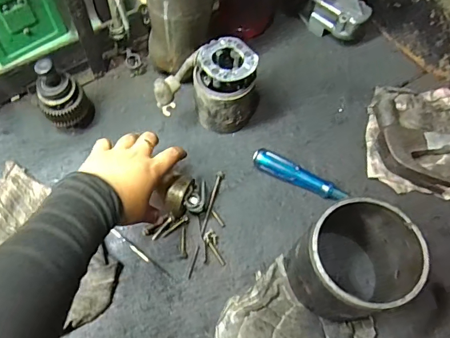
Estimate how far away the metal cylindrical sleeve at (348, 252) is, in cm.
43.4
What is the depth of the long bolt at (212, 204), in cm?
53.1
